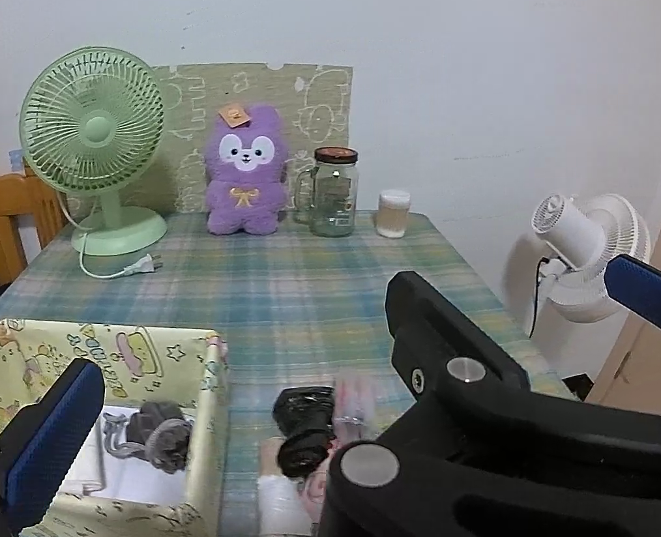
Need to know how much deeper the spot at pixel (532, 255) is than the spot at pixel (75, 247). 36.8 cm
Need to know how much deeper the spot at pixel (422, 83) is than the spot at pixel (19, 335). 43.3 cm
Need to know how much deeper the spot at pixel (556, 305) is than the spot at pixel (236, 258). 18.4 cm
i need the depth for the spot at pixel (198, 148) 67.6 cm
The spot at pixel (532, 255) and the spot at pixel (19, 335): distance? 103.2 cm
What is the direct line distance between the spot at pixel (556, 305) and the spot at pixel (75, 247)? 94.2 cm
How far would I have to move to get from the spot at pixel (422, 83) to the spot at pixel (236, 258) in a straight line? 47.3 cm
